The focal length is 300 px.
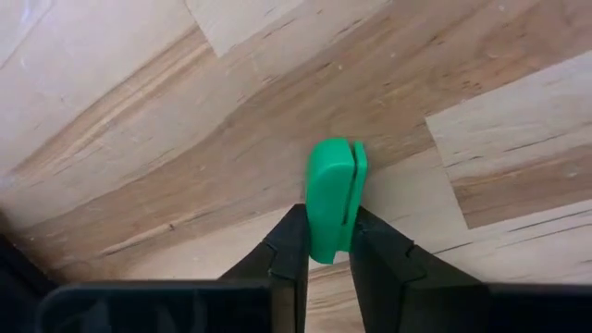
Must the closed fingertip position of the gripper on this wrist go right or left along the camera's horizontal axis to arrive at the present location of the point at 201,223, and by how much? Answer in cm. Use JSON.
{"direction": "left", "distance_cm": 5.1}

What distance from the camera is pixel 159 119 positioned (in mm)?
105

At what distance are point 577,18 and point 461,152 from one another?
0.041 metres

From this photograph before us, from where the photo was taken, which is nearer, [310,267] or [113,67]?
[113,67]

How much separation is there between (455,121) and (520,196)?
0.113 feet

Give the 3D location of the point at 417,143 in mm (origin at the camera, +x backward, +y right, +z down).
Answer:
(-93, 37, -8)

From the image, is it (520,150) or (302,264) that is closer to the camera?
(302,264)

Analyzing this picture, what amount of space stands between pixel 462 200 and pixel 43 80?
0.152m

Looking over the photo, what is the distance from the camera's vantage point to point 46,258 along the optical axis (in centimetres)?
15.6

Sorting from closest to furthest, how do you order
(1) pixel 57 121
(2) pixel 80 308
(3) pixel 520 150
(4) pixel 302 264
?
1. (2) pixel 80 308
2. (4) pixel 302 264
3. (3) pixel 520 150
4. (1) pixel 57 121

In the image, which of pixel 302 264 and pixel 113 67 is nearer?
pixel 302 264

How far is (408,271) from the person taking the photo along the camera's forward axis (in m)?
0.061

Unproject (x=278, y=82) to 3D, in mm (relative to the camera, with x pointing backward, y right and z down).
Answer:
(-92, -6, -26)

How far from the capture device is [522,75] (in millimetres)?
79

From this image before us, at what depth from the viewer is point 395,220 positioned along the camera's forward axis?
0.108 metres

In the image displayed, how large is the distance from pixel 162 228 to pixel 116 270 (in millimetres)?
47

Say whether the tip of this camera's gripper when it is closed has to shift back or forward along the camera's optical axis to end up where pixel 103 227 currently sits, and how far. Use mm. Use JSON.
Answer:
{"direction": "forward", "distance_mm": 27}

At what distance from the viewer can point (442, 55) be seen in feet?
0.264

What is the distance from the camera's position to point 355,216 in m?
0.089

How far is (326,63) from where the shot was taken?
0.284ft

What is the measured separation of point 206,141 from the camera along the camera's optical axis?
0.347ft

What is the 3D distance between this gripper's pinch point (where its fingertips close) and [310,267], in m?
0.028

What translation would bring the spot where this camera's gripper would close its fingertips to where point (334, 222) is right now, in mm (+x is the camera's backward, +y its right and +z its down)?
(22, 1, -3)

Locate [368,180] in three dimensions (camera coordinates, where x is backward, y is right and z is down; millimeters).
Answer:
(-102, 24, 4)

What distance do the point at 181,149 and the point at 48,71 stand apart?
5.3 centimetres

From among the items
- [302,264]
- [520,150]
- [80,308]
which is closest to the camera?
[80,308]

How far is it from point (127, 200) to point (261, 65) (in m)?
0.084
